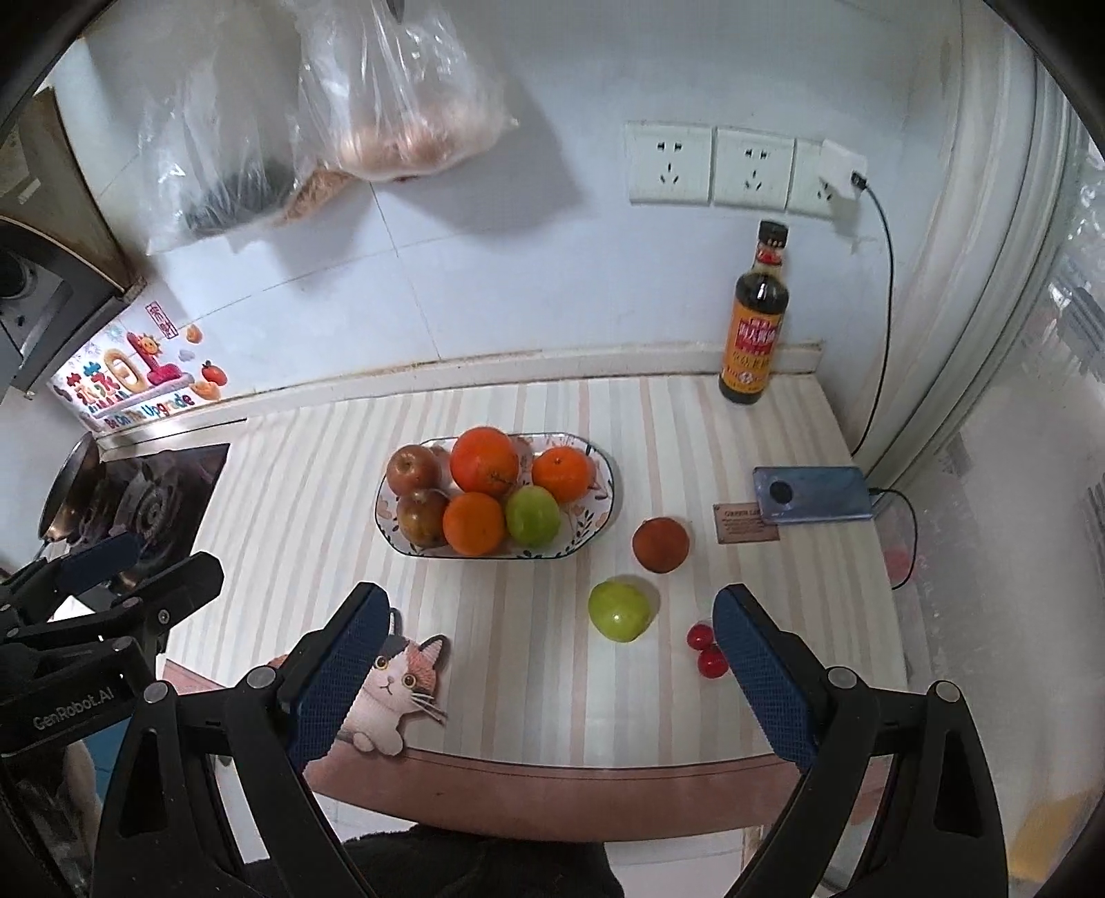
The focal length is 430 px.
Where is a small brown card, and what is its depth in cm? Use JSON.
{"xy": [738, 522], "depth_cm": 43.6}
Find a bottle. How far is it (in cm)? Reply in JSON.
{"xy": [761, 300], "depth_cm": 39.4}
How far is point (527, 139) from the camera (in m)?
0.318
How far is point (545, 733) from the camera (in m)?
0.344
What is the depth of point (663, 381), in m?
0.563
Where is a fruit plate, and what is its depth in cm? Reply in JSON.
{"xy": [585, 519], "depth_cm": 45.2}
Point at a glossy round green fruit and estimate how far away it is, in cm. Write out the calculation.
Position in the image: (531, 510)
Edges: (528, 486), (537, 548)
Apparent size = sqrt((537 - 528)^2 + (548 - 486)^2) = 63 px
Physical size: about 6.3 cm
Distance from the camera = focal length * physical size / apparent size = 430 * 6.3 / 63 = 43.0 cm
